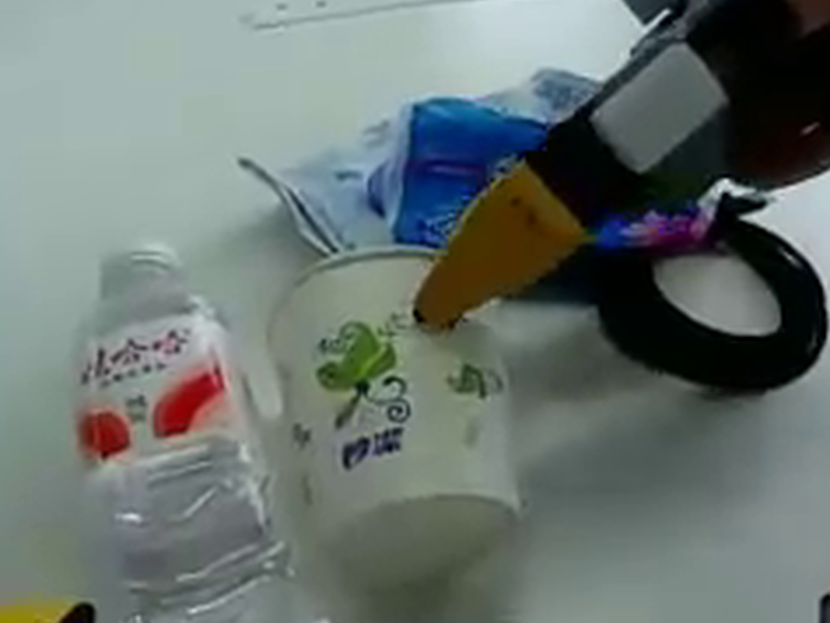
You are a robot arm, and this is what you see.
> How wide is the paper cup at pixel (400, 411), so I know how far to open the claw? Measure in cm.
Probably around 6.0 cm.
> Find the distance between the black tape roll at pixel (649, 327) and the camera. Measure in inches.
It's 10.9 in away.
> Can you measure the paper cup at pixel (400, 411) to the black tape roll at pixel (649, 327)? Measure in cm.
approx 13.0 cm
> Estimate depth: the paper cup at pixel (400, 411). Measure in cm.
Maybe 18.2 cm.
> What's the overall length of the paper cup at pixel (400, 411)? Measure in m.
0.092 m or so.
